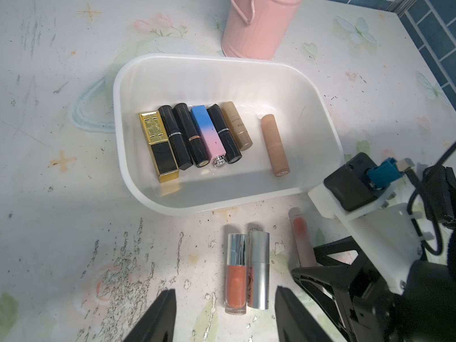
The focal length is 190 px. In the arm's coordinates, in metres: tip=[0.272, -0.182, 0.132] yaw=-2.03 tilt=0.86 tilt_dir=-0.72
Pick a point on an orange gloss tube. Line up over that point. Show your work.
Orange gloss tube: pixel (236, 275)
Where the gripper would land: (191, 274)
Error right in the picture ≈ 0.045 m
Error up in the picture ≈ -0.001 m
Picture right, in the arm's axes = (cos(yaw), sin(yaw)) = (cos(-2.03), sin(-2.03)) = (-0.443, -0.896)
Picture up, in the arm's axes = (-sin(yaw), cos(yaw)) = (0.896, -0.443)
Move = error right × picture right + error up × picture up = 0.045 × (-0.443, -0.896) + (-0.001) × (0.896, -0.443) = (-0.021, -0.040) m
Goal = tip + move = (0.272, -0.182) + (-0.021, -0.040) = (0.251, -0.222) m
Distance to move = √((-0.021)² + (-0.040)²) = 0.045 m
Already lined up (within 0.02 m)? 0.045 ≥ 0.02, so no
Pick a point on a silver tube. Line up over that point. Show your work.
Silver tube: pixel (258, 272)
Where the gripper would land: (191, 274)
Error right in the picture ≈ 0.068 m
Error up in the picture ≈ 0.001 m
Picture right, in the arm's axes = (cos(yaw), sin(yaw)) = (cos(-2.03), sin(-2.03)) = (-0.443, -0.896)
Picture up, in the arm's axes = (-sin(yaw), cos(yaw)) = (0.896, -0.443)
Move = error right × picture right + error up × picture up = 0.068 × (-0.443, -0.896) + 0.001 × (0.896, -0.443) = (-0.029, -0.061) m
Goal = tip + move = (0.272, -0.182) + (-0.029, -0.061) = (0.243, -0.243) m
Distance to move = √((-0.029)² + (-0.061)²) = 0.068 m
Already lined up (within 0.02 m)? 0.068 ≥ 0.02, so no
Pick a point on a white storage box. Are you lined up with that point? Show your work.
White storage box: pixel (223, 66)
Where the gripper would land: (191, 274)
Error right in the picture ≈ 0.018 m
Error up in the picture ≈ 0.223 m
Picture right, in the arm's axes = (cos(yaw), sin(yaw)) = (cos(-2.03), sin(-2.03)) = (-0.443, -0.896)
Picture up, in the arm's axes = (-sin(yaw), cos(yaw)) = (0.896, -0.443)
Move = error right × picture right + error up × picture up = 0.018 × (-0.443, -0.896) + 0.223 × (0.896, -0.443) = (0.192, -0.115) m
Goal = tip + move = (0.272, -0.182) + (0.192, -0.115) = (0.464, -0.297) m
Distance to move = √(0.192² + (-0.115)²) = 0.224 m
Lined up (within 0.02 m)? 0.224 ≥ 0.02, so no
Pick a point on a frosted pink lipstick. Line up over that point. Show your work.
Frosted pink lipstick: pixel (300, 236)
Where the gripper would land: (191, 274)
Error right in the picture ≈ 0.134 m
Error up in the picture ≈ 0.038 m
Picture right, in the arm's axes = (cos(yaw), sin(yaw)) = (cos(-2.03), sin(-2.03)) = (-0.443, -0.896)
Picture up, in the arm's axes = (-sin(yaw), cos(yaw)) = (0.896, -0.443)
Move = error right × picture right + error up × picture up = 0.134 × (-0.443, -0.896) + 0.038 × (0.896, -0.443) = (-0.025, -0.137) m
Goal = tip + move = (0.272, -0.182) + (-0.025, -0.137) = (0.247, -0.319) m
Distance to move = √((-0.025)² + (-0.137)²) = 0.139 m
Already lined up (within 0.02 m)? 0.139 ≥ 0.02, so no
